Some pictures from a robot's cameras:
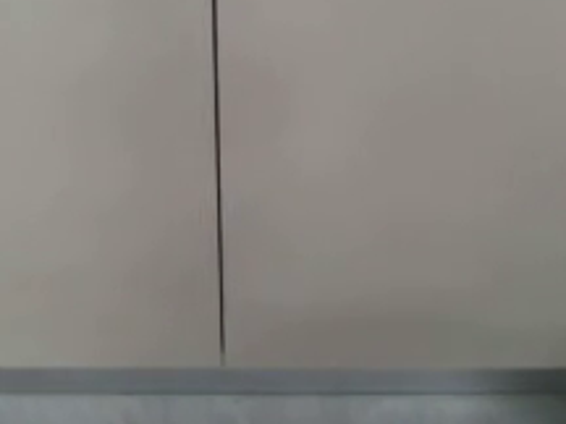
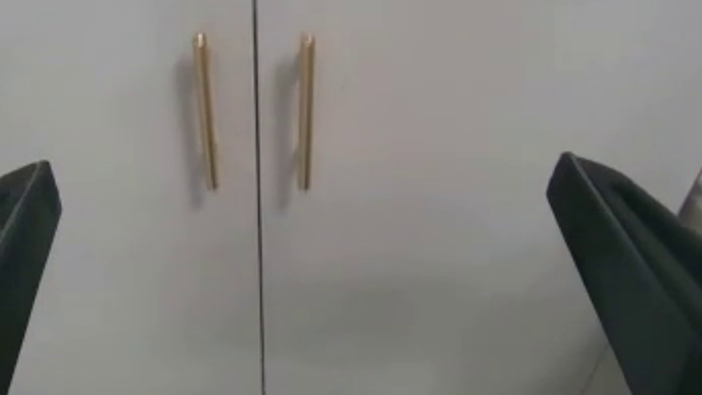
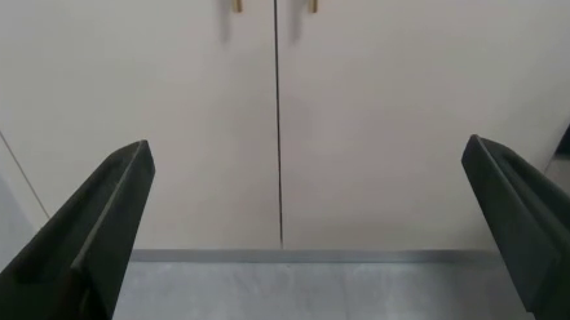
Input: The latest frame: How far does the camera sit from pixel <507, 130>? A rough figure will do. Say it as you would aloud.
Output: Fifty-eight centimetres.
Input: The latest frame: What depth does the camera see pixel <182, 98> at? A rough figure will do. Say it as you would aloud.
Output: Fifty-four centimetres.
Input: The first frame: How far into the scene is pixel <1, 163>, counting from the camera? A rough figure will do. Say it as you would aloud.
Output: Fifty-nine centimetres.
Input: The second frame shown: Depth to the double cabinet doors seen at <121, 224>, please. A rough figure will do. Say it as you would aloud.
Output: Sixty-one centimetres.
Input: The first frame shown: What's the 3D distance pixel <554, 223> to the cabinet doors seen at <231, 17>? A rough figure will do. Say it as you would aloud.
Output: Thirty centimetres.
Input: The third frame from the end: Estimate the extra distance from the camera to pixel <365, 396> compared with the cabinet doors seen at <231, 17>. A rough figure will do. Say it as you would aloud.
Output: Thirty-three centimetres.
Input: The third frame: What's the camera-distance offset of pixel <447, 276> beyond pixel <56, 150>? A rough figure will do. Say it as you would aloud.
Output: Twenty-three centimetres.
